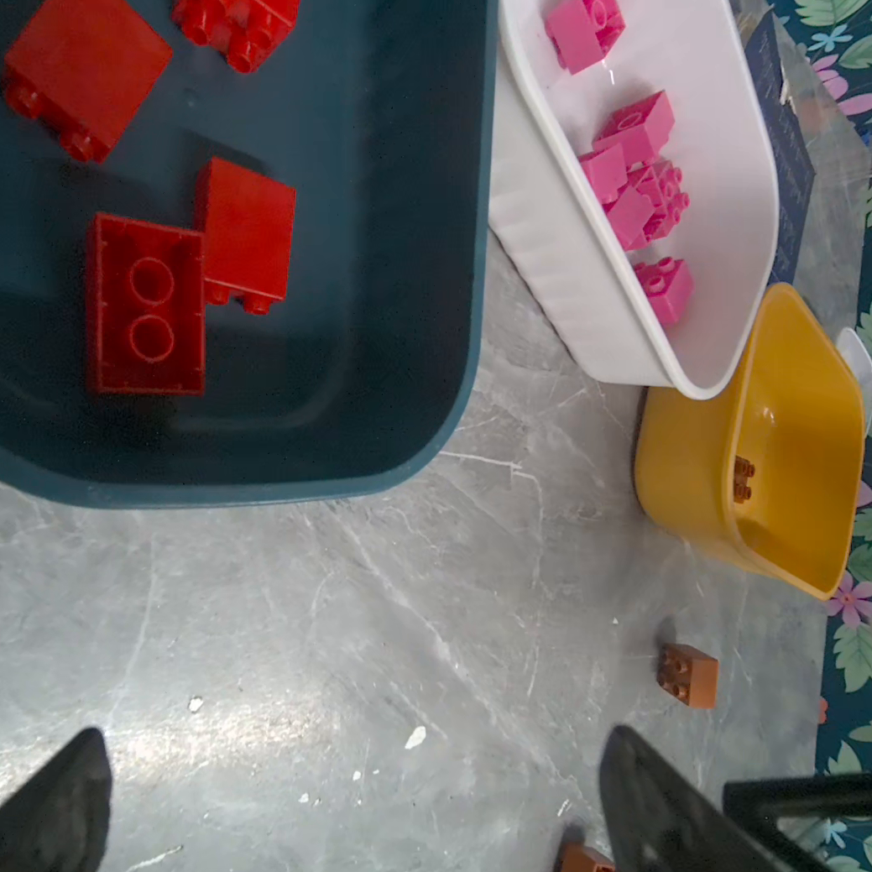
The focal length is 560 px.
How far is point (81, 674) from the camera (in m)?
0.186
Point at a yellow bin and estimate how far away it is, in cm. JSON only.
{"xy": [782, 421], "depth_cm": 49.0}
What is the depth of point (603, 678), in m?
0.366
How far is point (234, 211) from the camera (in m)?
0.190
